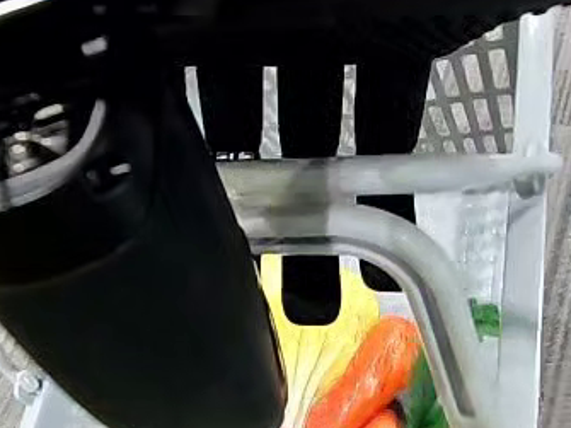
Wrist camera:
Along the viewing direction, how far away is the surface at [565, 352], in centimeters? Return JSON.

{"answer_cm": 56.1}

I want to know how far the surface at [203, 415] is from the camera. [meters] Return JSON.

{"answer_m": 0.075}

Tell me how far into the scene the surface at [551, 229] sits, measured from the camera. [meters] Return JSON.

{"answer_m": 0.620}

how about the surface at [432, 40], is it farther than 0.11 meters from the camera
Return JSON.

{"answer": false}

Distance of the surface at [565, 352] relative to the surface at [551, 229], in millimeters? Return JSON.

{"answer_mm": 144}

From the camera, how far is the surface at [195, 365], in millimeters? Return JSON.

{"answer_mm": 68}

